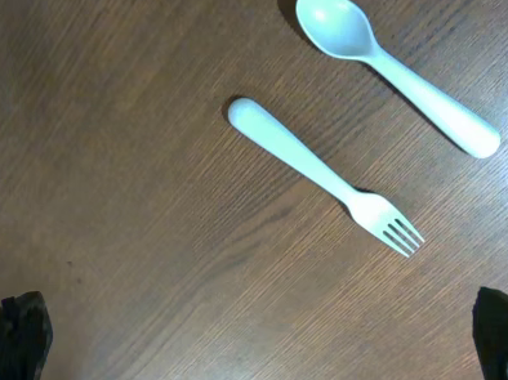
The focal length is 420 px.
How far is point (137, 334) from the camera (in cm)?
34.6
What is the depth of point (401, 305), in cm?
31.5
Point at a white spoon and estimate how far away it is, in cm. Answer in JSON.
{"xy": [333, 19], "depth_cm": 25.8}
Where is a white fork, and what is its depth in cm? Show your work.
Location: (373, 210)
Edges: (229, 106), (418, 245)
Apparent span = √((418 − 229)² + (245 − 106)²) = 235 px
True span ≈ 16.7 cm
Depth = focal length × true span / apparent span = 420 × 16.7 / 235 = 29.8 cm
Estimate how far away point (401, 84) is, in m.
0.26
